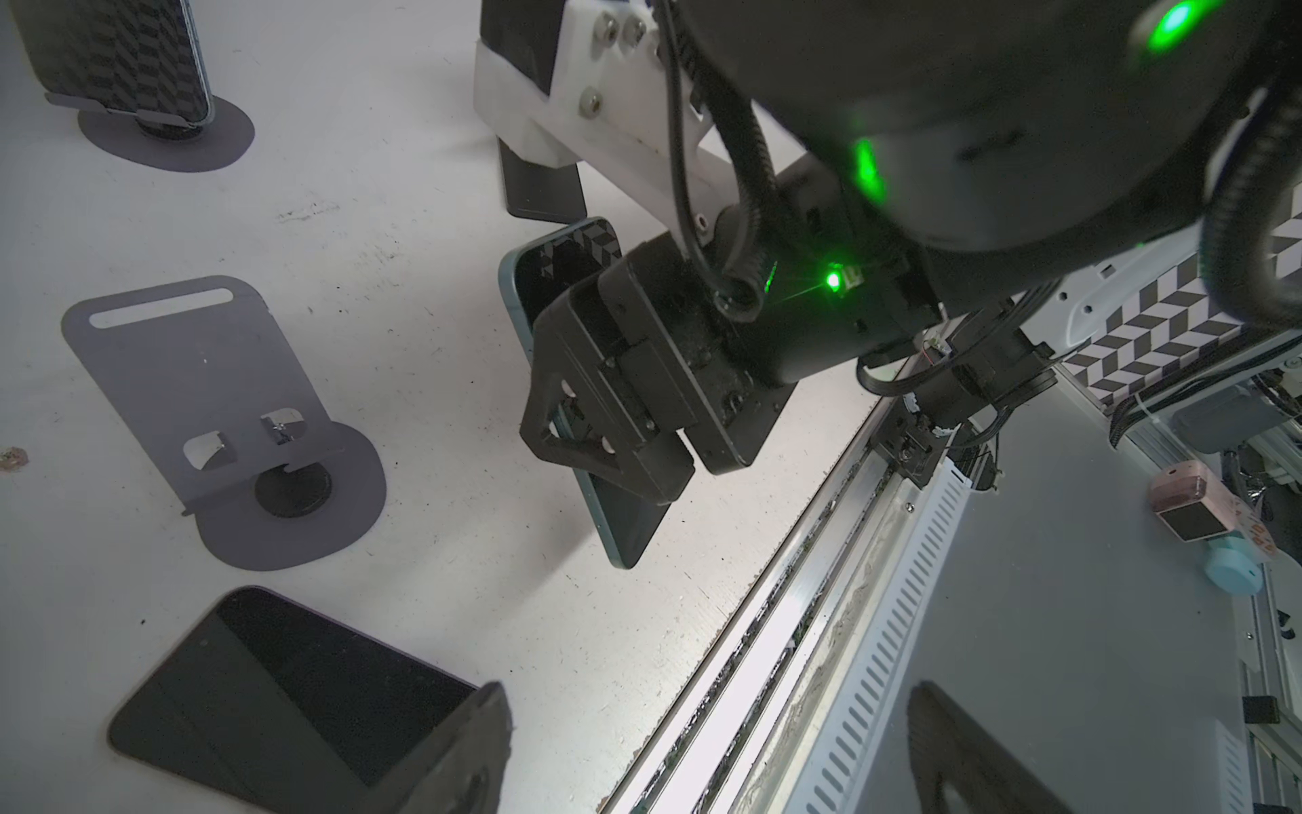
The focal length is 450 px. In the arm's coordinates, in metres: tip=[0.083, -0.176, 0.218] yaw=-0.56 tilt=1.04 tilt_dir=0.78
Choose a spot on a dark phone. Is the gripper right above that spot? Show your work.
Dark phone: at (282, 710)
Going straight down, the gripper lands at: (553, 708)
Gap right in the image ≈ -0.132 m
Gap up in the image ≈ -0.001 m
Image right, in the arm's axes = (cos(yaw), sin(yaw)) = (cos(-0.56), sin(-0.56)) = (0.847, -0.531)
Image up, in the arm's axes = (-sin(yaw), cos(yaw)) = (0.531, 0.847)
Move = gap right × image right + gap up × image up = -0.132 × (0.847, -0.531) + (-0.001) × (0.531, 0.847) = (-0.112, 0.069) m
Goal = tip + move = (0.083, -0.176) + (-0.112, 0.069) = (-0.029, -0.107) m
Distance to move = √((-0.112)² + 0.069²) = 0.132 m
Lined up (within 0.02 m)? 0.132 ≥ 0.02, so no
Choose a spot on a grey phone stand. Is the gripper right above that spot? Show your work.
Grey phone stand: at (187, 357)
Going straight down, the gripper lands at: (553, 708)
Gap right in the image ≈ -0.188 m
Gap up in the image ≈ 0.125 m
Image right, in the arm's axes = (cos(yaw), sin(yaw)) = (cos(-0.56), sin(-0.56)) = (0.847, -0.531)
Image up, in the arm's axes = (-sin(yaw), cos(yaw)) = (0.531, 0.847)
Move = gap right × image right + gap up × image up = -0.188 × (0.847, -0.531) + 0.125 × (0.531, 0.847) = (-0.093, 0.206) m
Goal = tip + move = (0.083, -0.176) + (-0.093, 0.206) = (-0.010, 0.030) m
Distance to move = √((-0.093)² + 0.206²) = 0.226 m
Lined up (within 0.02 m)? 0.226 ≥ 0.02, so no
